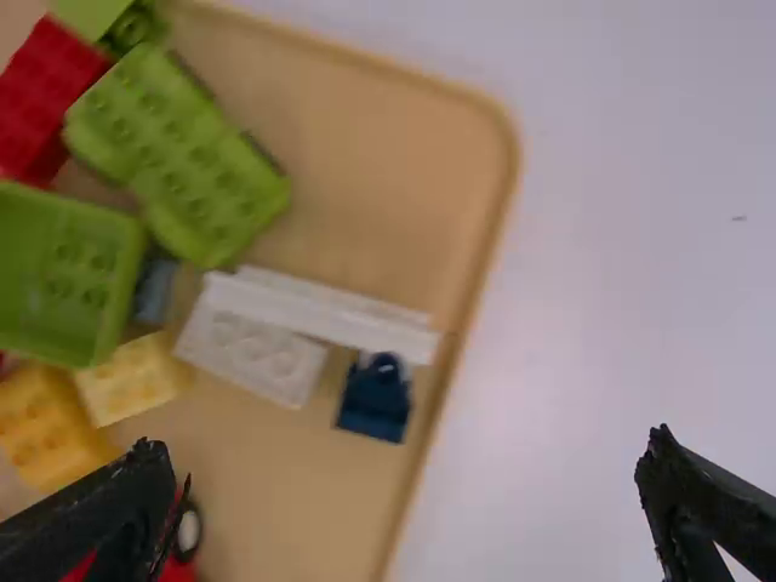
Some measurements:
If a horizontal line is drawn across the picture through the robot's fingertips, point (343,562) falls below it.
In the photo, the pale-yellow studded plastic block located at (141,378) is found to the left of the gripper.
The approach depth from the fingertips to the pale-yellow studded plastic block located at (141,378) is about 10.4 centimeters.
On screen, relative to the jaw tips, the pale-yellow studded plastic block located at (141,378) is higher.
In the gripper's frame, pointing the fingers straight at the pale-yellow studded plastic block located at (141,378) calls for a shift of 11.7 centimeters to the left and 5.5 centimeters down.
